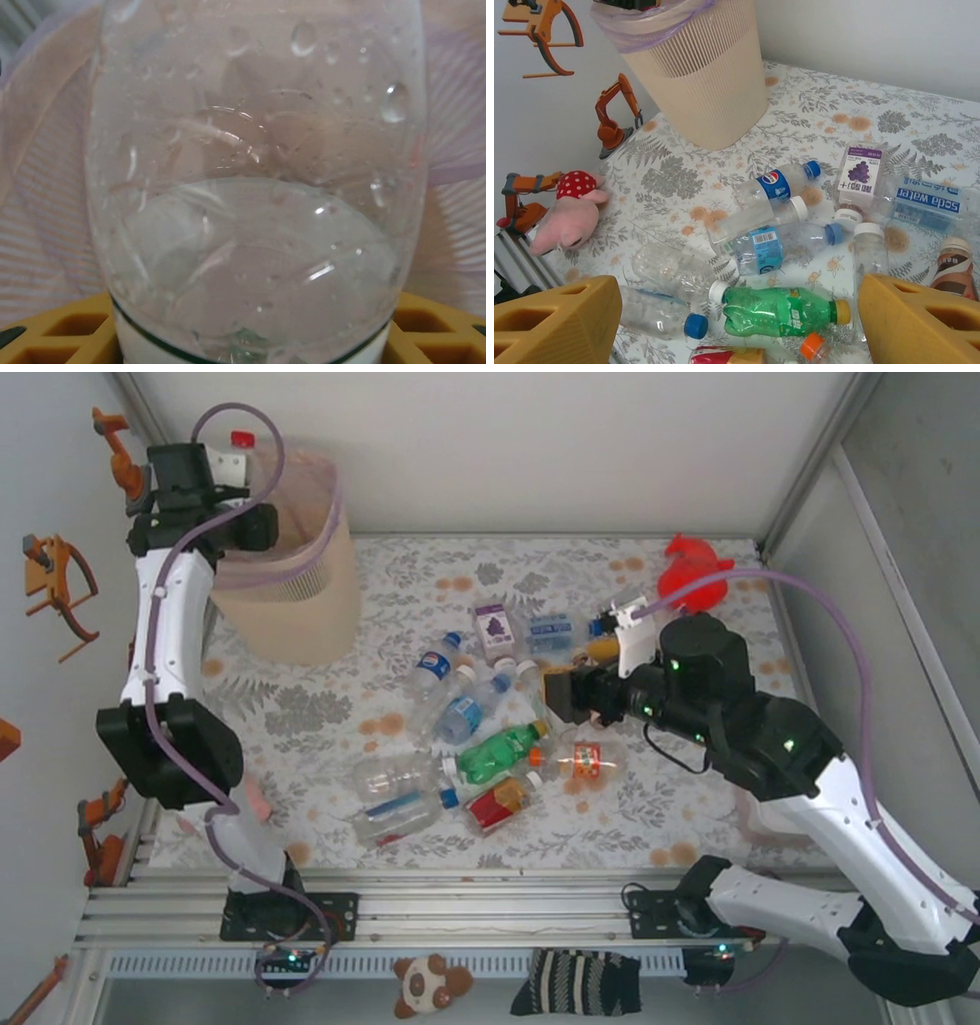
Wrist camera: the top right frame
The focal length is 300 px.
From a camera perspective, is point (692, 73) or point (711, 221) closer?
point (692, 73)

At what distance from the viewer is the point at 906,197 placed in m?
0.415

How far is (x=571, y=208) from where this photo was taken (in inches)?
22.21

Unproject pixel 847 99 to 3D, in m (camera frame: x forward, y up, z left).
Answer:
(0.641, 0.176, -0.236)

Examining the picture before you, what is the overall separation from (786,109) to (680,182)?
0.282m

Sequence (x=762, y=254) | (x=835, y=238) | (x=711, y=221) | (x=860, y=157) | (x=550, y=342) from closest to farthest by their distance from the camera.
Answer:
(x=550, y=342)
(x=762, y=254)
(x=835, y=238)
(x=860, y=157)
(x=711, y=221)

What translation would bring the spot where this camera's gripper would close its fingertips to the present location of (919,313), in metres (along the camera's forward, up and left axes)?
(-0.027, 0.004, -0.040)

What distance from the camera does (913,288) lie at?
80 mm

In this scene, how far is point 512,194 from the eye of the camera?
2.225 ft

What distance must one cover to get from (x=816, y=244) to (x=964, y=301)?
38.5cm

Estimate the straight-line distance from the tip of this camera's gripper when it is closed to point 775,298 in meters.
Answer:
0.315

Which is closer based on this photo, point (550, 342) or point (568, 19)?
point (550, 342)

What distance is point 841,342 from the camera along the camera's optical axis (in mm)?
382

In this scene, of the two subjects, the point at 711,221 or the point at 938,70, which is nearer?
the point at 711,221

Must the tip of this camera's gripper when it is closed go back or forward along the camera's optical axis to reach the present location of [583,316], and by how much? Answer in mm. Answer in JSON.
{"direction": "back", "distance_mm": 20}

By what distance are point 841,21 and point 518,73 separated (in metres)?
0.687

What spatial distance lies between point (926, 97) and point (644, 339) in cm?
67.0

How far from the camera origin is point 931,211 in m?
0.399

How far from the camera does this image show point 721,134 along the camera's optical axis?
2.038ft

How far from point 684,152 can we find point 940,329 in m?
0.649

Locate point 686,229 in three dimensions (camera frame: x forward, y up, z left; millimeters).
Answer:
(553, -88, 93)

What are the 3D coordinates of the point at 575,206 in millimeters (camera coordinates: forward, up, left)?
(569, -48, 310)

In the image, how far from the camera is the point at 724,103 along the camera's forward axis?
0.572 m

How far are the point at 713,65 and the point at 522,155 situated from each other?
48.8cm

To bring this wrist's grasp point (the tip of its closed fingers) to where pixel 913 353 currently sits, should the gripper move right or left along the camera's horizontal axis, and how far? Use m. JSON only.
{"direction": "right", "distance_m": 0.039}

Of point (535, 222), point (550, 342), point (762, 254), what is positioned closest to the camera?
point (550, 342)

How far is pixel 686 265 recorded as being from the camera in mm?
458
